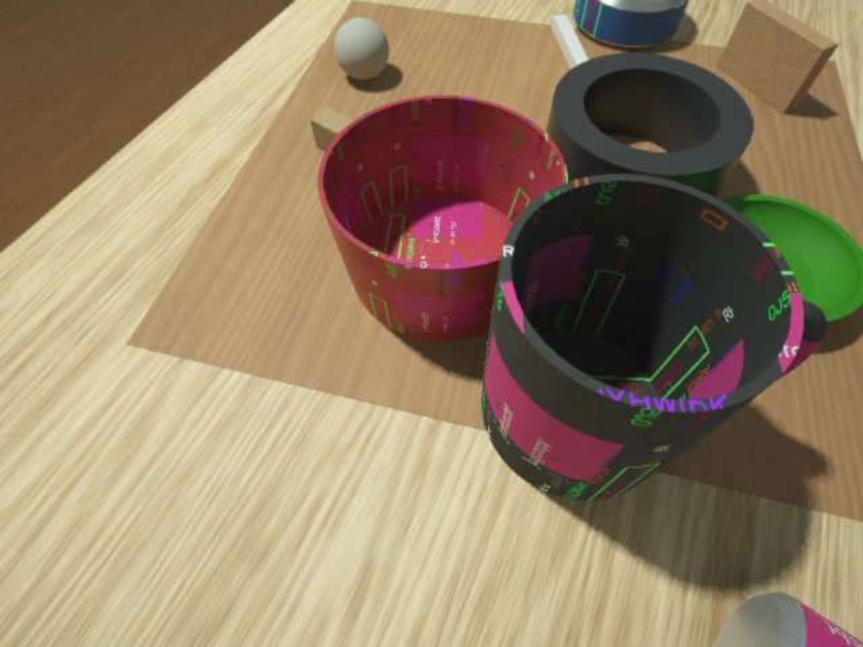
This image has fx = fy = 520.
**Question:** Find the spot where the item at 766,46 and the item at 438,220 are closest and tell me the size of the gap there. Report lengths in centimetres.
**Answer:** 22

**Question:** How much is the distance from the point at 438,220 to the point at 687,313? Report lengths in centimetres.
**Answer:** 15

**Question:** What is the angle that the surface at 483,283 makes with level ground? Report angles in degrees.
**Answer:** 86

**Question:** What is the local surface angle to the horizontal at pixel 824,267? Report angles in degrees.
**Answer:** 42

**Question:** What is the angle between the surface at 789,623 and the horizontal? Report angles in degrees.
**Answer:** 52

